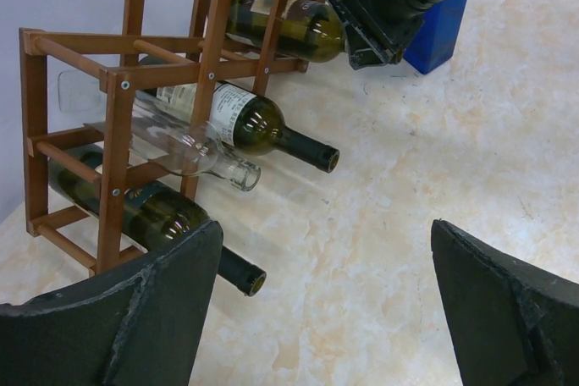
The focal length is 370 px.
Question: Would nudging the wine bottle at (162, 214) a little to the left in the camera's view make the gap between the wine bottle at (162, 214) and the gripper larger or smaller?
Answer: Larger.

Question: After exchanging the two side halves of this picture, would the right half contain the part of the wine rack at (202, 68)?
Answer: Yes.

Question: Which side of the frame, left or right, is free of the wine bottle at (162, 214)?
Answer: Right.

